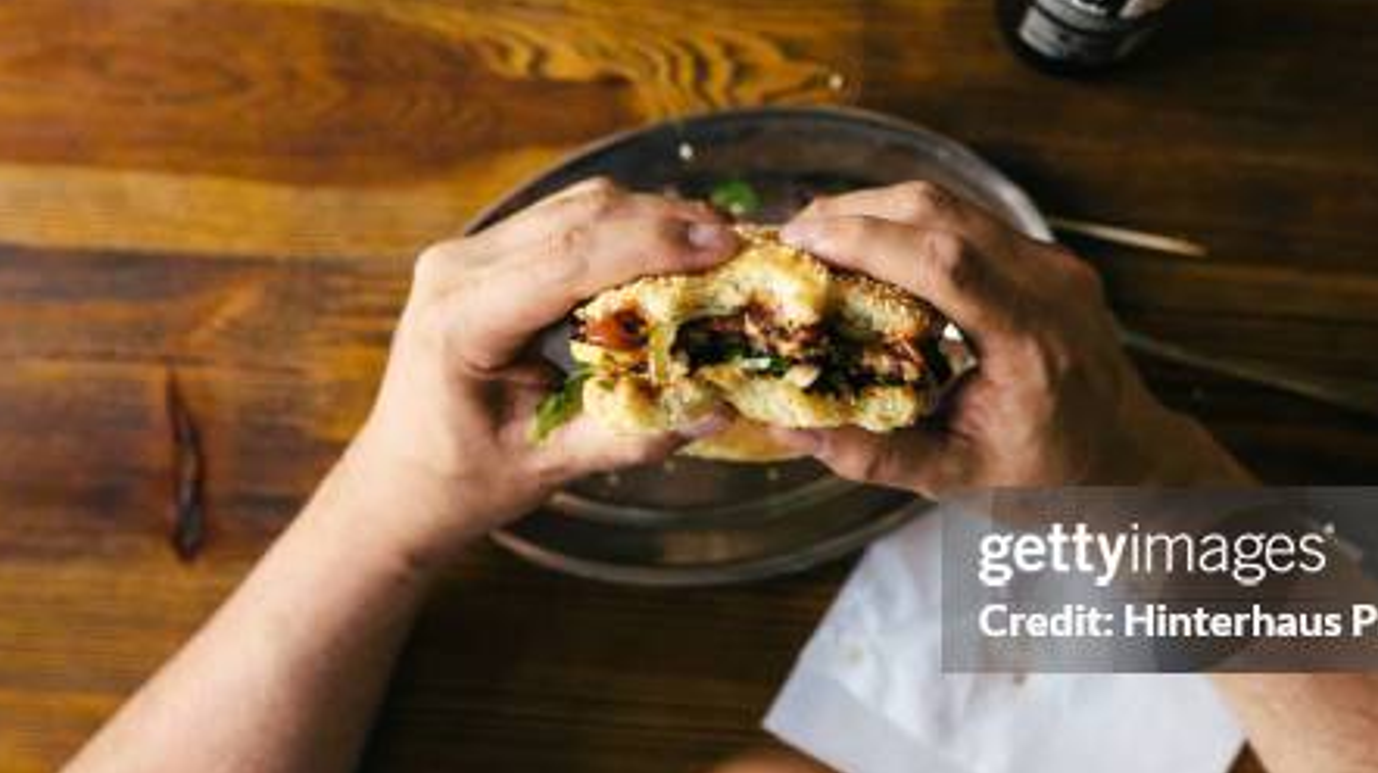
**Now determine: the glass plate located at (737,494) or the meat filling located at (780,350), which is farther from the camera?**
the glass plate

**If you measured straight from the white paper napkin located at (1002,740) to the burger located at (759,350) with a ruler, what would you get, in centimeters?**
17.2 cm

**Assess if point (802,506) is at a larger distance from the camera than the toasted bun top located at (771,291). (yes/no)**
yes

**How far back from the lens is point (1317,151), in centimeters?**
63.0 cm

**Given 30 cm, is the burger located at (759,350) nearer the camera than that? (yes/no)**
no

